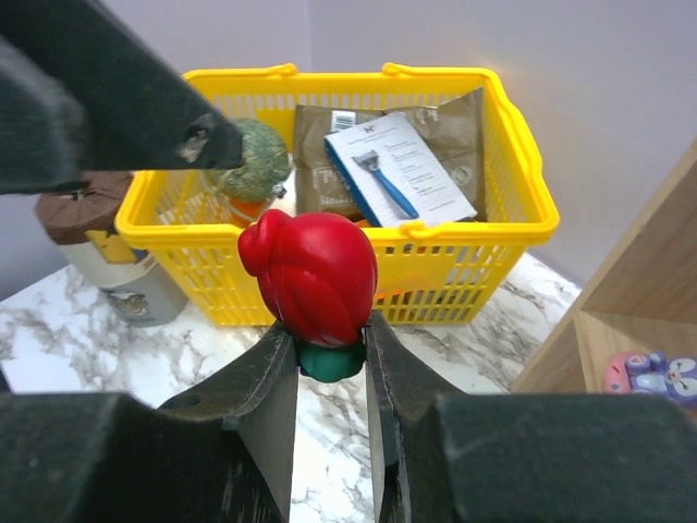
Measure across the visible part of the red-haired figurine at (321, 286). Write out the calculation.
Physical size ≈ 3.2 cm
Endpoints: (274, 313), (375, 257)
Size in pixels = sqrt((375 - 274)^2 + (313 - 257)^2) = 115 px
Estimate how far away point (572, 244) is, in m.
0.652
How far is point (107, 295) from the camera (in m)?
0.558
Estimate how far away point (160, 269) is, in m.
0.566
